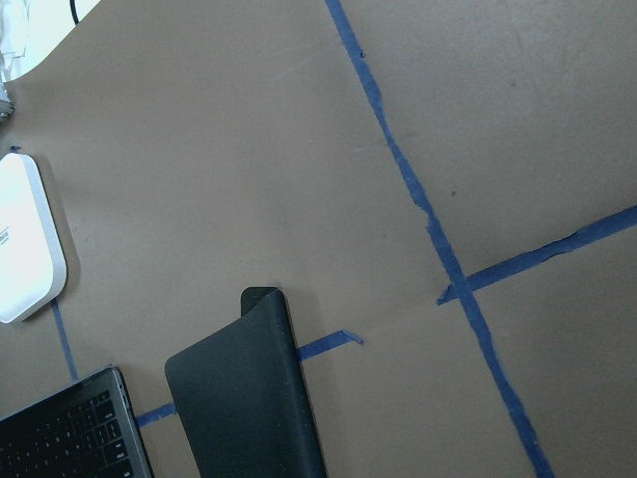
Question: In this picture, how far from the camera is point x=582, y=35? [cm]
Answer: 28.1

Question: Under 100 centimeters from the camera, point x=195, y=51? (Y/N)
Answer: Y

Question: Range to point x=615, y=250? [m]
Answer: 0.270

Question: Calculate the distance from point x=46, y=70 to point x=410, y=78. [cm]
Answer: 41.9

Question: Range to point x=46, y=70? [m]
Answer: 0.525

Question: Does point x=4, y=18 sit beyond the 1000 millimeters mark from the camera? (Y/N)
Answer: N

